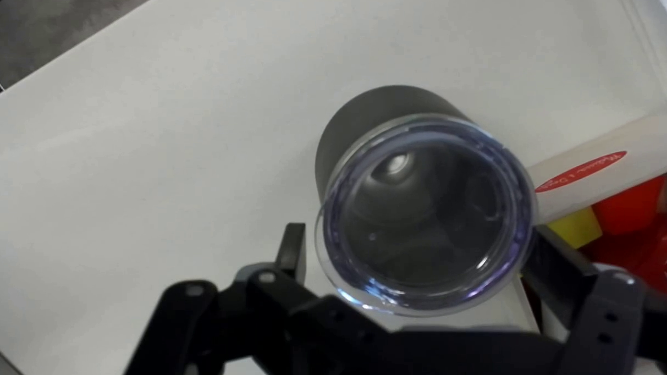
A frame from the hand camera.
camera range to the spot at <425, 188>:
0.218 metres.
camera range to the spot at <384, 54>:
0.241 metres.
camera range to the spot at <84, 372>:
0.315 metres.
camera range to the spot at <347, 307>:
0.095 metres.
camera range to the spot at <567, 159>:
0.254 metres.
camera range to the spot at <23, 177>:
0.262 metres.
